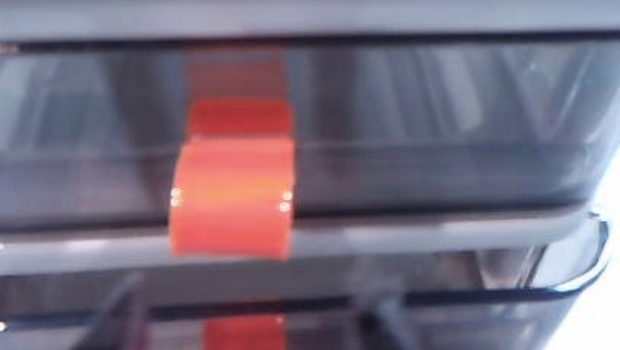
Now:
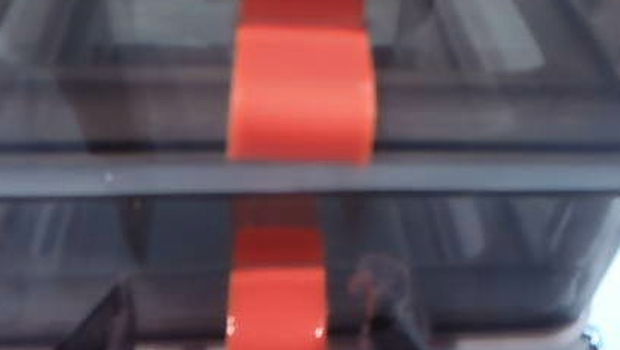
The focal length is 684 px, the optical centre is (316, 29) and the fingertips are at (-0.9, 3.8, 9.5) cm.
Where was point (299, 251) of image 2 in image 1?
[265, 122]
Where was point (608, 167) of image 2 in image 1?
out of view
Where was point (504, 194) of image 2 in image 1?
[497, 39]
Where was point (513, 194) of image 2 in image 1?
[508, 40]
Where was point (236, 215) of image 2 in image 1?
[195, 86]
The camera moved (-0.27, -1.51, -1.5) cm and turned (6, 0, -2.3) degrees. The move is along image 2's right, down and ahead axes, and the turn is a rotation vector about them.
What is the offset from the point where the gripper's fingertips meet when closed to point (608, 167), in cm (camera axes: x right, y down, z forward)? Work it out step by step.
Match in image 1: out of view, so can't triangulate
Depth ≈ 11.2 cm
Right of the camera = (x - centre x) × depth / focal length = (608 - 316) × 11.2 / 684 = 4.8 cm
Down from the camera = (y - centre y) × depth / focal length = (167 - 29) × 11.2 / 684 = 2.3 cm
Offset = (right, down, depth) - fingertips = (4.8, 2.3, 11.2) - (-0.9, 3.8, 9.5) = (5.7, -1.5, 1.7) cm
Between the fingers? no
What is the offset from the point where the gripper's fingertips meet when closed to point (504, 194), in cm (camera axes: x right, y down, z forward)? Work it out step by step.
Match in image 1: (497, 39)
Lens distortion: small
Without the rotation = (497, 39) rotated by (-6, 0, 2.3) degrees = (496, 118)
Shift in y = 118 - 194 = -76 px
Pixels from centre = 118 - 29 = 89 px
Depth = (focal length × move down - pixels from centre × move ahead) / shift = (684 × (-1.51) - 89 × (-1.5)) / (-76) = (-1032.84 - (-133.5)) / (-76) = -899.34 / (-76) = 11.8 cm
Right of the camera = (x - centre x) × depth / focal length = (504 - 316) × 11.8 / 684 = 3.2 cm
Down from the camera = (y - centre y) × depth / focal length = (194 - 29) × 11.8 / 684 = 2.8 cm
Offset = (right, down, depth) - fingertips = (3.2, 2.8, 11.8) - (-0.9, 3.8, 9.5) = (4.1, -1.0, 2.3) cm
Between the fingers? no
